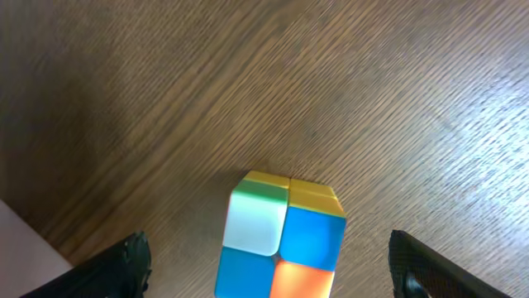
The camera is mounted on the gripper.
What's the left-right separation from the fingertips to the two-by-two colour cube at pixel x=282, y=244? right: 9 millimeters
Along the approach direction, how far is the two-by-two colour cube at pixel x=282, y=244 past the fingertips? around 14 millimeters
